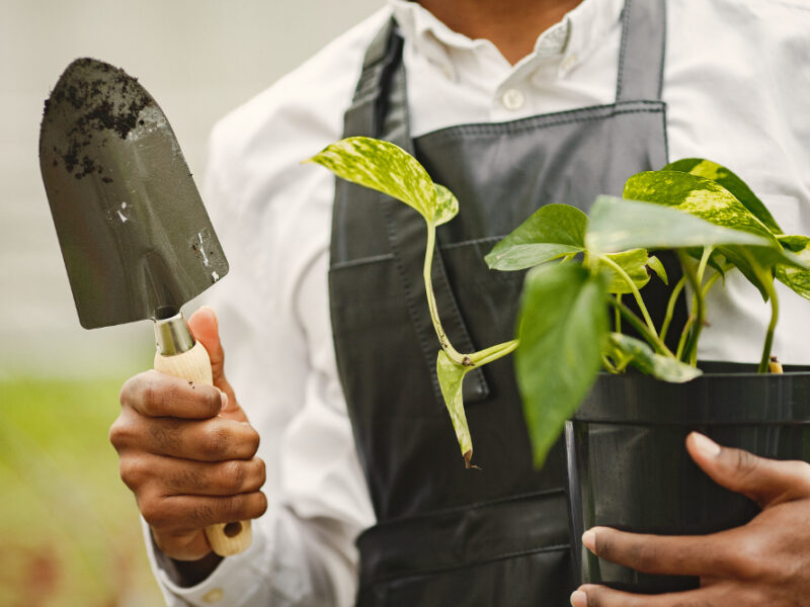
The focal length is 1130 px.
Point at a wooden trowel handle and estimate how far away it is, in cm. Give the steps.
Location: (197, 374)
Opposite edges: (171, 318), (234, 552)
Span in pixels = √((234 − 171)² + (552 − 318)²) = 242 px
True span ≈ 13.5 cm
Distance = focal length × true span ÷ span in pixels = 1130 × 13.5 ÷ 242 = 63.0 cm
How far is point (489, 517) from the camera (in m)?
0.765
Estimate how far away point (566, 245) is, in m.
0.508
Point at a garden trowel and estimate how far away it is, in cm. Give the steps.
Location: (129, 221)
Opposite edges: (80, 59), (238, 548)
Span in pixels = √((238 − 80)² + (548 − 59)²) = 514 px
True span ≈ 28.1 cm
Distance = focal length × true span ÷ span in pixels = 1130 × 28.1 ÷ 514 = 61.8 cm
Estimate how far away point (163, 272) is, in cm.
61.7
